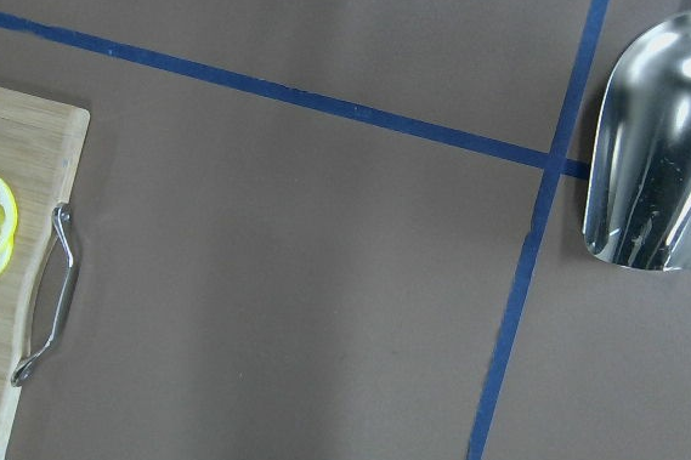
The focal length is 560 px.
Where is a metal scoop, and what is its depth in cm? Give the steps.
Location: (653, 210)
Opposite edges: (652, 28), (652, 270)
Span in the image = 270 - 28 = 242 px
Actual span ~ 13.6 cm
Distance = focal length * actual span / span in the image = 560 * 13.6 / 242 = 31.5 cm
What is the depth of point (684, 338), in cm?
33.8
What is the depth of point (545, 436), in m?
0.34
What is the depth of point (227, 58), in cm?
35.7
